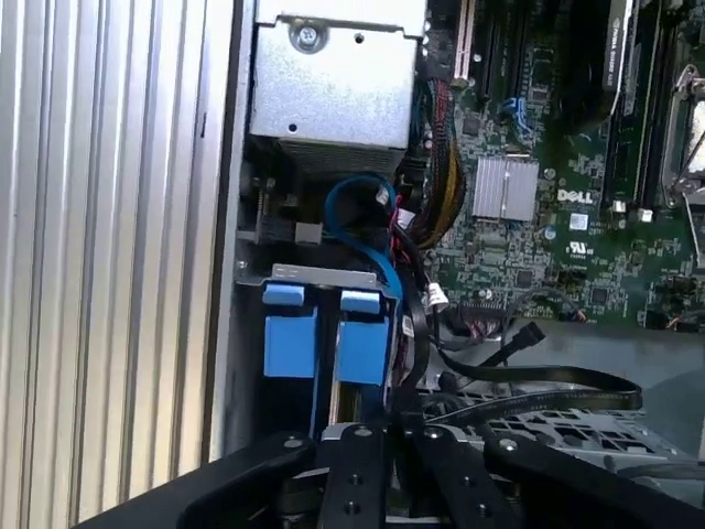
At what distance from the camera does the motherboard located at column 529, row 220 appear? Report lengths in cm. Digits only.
30.9
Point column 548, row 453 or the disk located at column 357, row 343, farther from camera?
disk located at column 357, row 343
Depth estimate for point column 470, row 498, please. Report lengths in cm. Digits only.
8.1
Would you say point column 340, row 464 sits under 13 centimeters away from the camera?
Yes.
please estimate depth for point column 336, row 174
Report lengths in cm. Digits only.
23.4
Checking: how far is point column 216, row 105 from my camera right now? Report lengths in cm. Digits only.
33.2
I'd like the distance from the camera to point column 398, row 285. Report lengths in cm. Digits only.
22.8
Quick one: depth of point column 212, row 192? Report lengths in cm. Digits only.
33.6
